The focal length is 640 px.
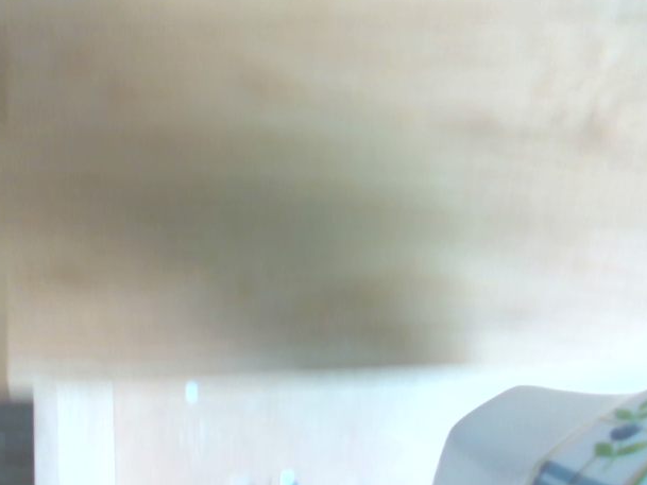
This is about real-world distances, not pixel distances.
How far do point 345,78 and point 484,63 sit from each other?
2.13 inches

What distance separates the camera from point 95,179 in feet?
0.794

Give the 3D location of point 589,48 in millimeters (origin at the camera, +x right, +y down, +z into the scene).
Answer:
(102, -75, 248)

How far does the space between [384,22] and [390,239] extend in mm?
84

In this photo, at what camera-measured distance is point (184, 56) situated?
0.246m

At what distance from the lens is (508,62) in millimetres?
249

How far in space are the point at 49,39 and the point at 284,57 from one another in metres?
0.088

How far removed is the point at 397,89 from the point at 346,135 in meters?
0.026

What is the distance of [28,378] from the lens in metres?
0.238

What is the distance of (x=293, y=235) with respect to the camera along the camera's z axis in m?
0.246

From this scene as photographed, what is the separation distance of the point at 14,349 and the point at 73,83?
10.1cm

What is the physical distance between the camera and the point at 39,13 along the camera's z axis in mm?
245

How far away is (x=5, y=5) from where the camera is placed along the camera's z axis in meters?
0.244

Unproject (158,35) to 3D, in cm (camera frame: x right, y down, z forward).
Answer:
(-6.2, -7.9, 24.6)

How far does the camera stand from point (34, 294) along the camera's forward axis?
239 mm

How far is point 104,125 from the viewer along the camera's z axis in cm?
24.3

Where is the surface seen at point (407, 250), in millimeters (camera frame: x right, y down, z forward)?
(33, 3, 250)

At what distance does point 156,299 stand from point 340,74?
0.361 feet
